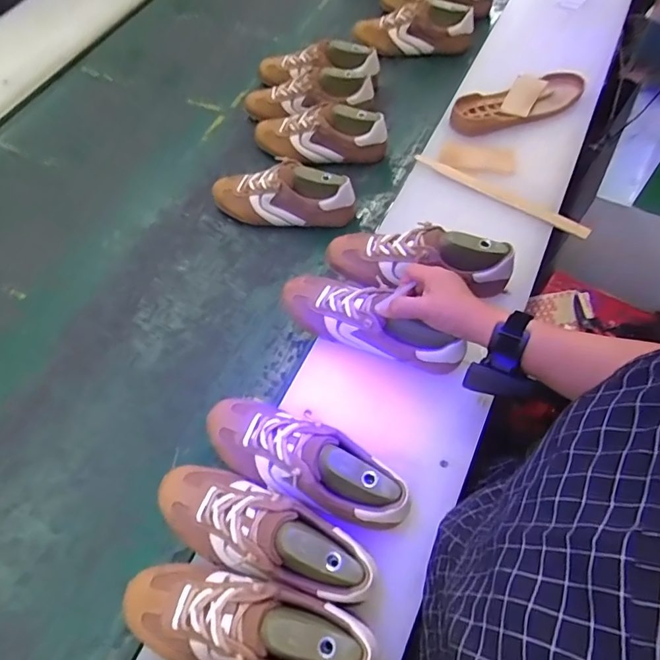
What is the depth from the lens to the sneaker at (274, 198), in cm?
84.6
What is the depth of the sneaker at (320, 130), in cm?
91.5
